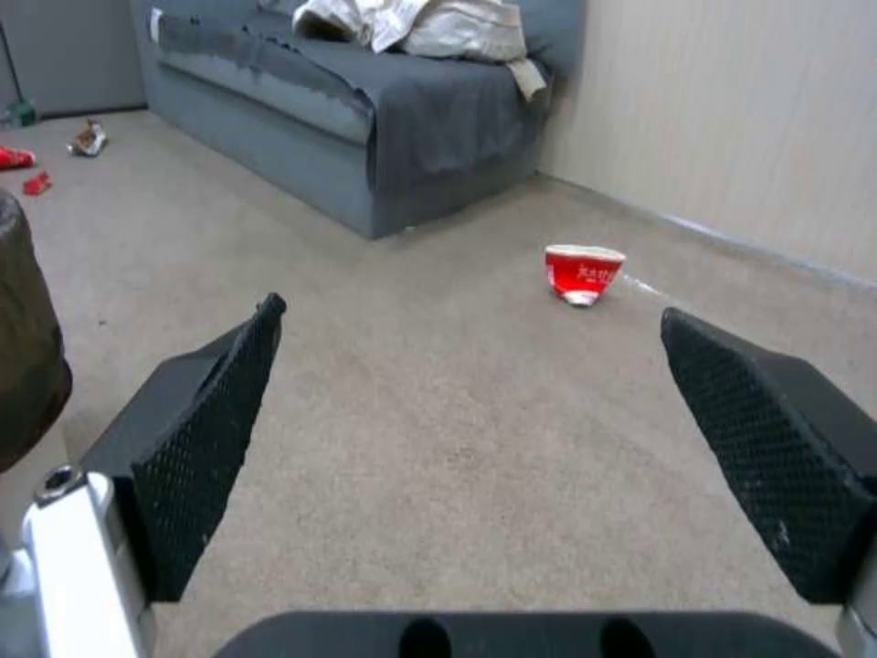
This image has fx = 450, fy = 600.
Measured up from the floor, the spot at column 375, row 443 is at 0 mm.
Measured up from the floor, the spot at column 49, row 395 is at 114 mm.
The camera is 387 mm above the floor.
